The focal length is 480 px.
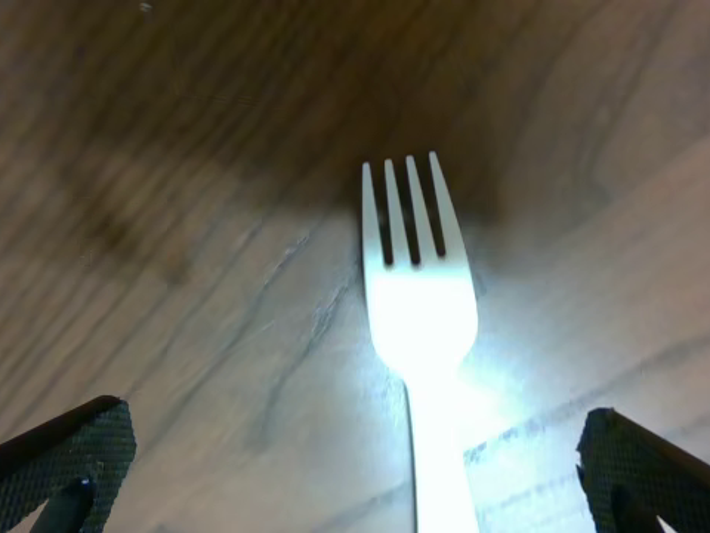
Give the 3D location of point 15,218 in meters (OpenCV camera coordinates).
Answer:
(-0.082, -0.012, 0.115)

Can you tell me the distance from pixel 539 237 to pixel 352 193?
4.7 centimetres

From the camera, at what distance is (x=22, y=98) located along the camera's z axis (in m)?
0.105

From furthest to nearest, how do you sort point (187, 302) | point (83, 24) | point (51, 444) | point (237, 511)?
point (237, 511) → point (187, 302) → point (83, 24) → point (51, 444)

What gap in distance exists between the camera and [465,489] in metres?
0.146

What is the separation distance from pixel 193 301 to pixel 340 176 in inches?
1.95

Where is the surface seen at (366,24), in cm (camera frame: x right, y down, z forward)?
(0.2, -5.1, 10.2)

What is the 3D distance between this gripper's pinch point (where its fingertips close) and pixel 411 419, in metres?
0.046

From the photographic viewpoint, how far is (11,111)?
106mm

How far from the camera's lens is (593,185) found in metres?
0.114

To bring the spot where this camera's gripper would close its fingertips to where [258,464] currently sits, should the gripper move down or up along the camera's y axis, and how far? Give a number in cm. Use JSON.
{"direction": "down", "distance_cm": 2.4}

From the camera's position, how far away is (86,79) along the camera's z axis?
0.342 feet

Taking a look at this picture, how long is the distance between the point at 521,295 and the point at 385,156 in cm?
5.0

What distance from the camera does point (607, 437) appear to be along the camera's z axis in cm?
8.7

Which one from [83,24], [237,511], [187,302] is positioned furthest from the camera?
[237,511]

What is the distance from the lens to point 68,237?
11.6 centimetres

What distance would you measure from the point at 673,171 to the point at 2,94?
155mm

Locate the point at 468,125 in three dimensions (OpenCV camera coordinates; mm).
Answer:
(26, -32, 109)

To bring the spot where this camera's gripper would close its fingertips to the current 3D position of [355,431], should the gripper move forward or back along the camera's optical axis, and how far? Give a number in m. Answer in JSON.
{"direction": "forward", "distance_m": 0.043}

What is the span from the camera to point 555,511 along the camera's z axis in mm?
150

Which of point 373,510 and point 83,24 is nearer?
point 83,24

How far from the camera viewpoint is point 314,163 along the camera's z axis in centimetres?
11.1

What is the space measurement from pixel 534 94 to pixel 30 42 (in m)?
0.110

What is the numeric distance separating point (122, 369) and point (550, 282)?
0.381 ft

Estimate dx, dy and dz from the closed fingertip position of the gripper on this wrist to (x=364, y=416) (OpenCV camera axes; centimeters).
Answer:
(0.3, 0.8, 4.1)

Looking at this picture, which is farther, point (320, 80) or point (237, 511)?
point (237, 511)

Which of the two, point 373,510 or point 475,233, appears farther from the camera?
point 373,510
